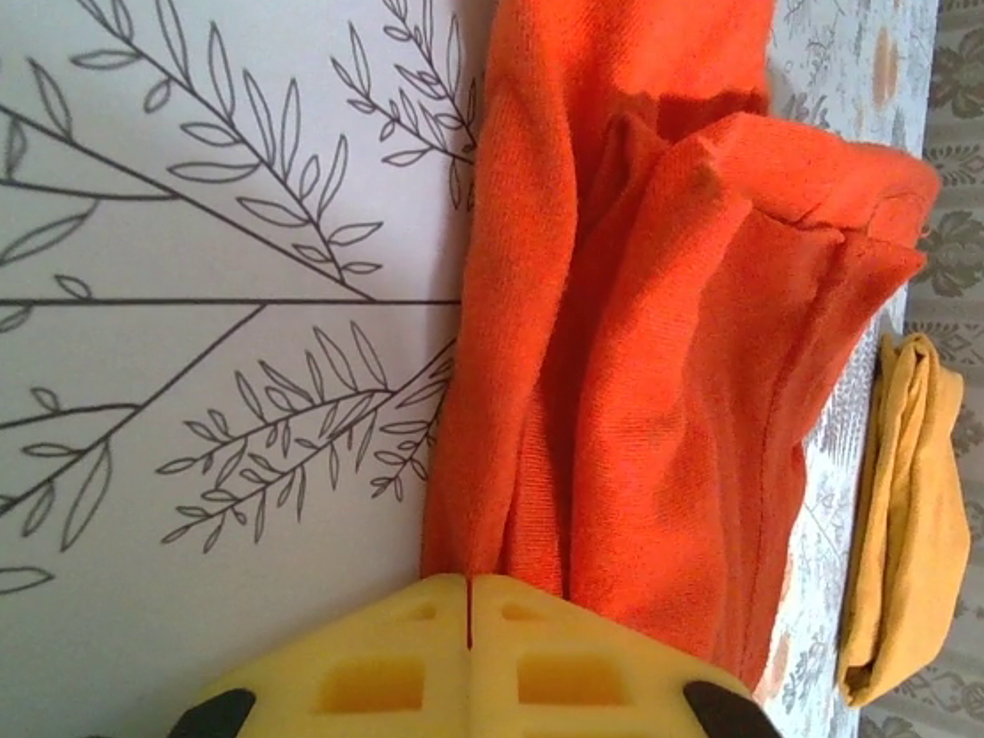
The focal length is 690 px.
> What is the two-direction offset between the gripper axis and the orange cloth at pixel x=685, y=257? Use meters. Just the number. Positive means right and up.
[0.029, 0.044]
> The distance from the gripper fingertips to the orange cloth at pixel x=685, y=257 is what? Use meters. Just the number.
0.056
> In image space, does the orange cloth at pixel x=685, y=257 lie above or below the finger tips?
above
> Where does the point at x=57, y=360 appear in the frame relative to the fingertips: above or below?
above
